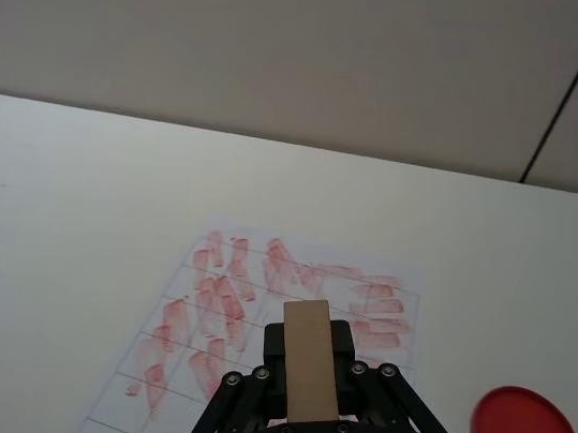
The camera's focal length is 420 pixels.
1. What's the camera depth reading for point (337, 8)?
36.7 cm
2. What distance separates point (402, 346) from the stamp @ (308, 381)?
18.0 cm
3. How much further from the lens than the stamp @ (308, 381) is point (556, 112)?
23.7 cm
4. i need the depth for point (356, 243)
37.1 cm
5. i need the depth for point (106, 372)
28.8 cm
